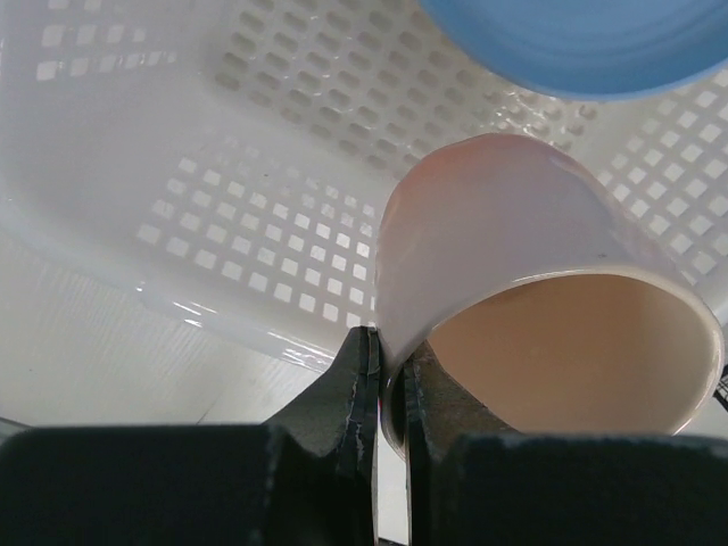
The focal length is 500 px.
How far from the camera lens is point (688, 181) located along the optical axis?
0.667ft

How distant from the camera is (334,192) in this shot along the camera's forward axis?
266mm

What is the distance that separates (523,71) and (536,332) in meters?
0.107

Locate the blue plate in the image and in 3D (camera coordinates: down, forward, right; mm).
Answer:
(595, 34), at (-104, 206, 101)

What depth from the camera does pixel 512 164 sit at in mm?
137

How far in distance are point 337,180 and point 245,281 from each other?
0.096 metres

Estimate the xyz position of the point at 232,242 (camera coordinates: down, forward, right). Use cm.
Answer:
(-1.2, 20.4, -5.3)

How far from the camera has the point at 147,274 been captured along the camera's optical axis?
0.179m

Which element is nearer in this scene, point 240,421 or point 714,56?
point 714,56

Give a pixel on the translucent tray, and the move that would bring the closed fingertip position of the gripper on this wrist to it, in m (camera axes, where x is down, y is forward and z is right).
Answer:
(48, 193), offset (-0.046, 0.018, -0.112)

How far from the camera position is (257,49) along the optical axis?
22.7 cm

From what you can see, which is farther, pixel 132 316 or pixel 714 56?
pixel 132 316

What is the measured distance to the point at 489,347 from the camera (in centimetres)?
17.0

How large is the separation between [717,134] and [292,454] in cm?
23.5

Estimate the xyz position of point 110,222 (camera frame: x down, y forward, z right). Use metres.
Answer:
(-0.018, 0.180, -0.089)

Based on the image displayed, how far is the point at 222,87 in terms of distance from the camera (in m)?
0.240

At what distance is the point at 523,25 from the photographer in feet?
0.666

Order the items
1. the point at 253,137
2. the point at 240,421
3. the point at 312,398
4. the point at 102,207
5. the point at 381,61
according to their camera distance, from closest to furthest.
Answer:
the point at 312,398 → the point at 102,207 → the point at 381,61 → the point at 253,137 → the point at 240,421

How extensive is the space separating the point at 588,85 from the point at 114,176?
191mm

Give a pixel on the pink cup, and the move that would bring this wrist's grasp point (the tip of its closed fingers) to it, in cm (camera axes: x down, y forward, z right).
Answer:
(526, 262), offset (-2.3, -4.5, 2.5)
